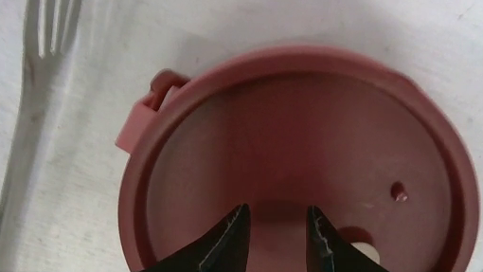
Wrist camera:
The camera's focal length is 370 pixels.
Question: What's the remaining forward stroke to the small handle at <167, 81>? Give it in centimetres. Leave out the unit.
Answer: 5

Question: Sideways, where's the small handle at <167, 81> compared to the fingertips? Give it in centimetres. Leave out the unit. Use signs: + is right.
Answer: -5

